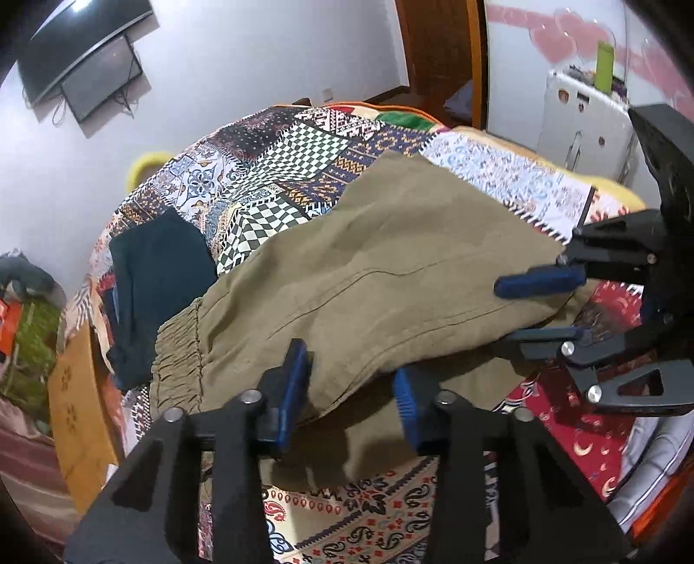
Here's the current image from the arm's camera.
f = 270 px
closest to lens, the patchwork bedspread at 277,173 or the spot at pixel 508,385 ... The spot at pixel 508,385
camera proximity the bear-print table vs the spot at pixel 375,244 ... No bear-print table visible
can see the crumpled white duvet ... No
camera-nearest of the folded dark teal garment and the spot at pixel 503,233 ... The spot at pixel 503,233
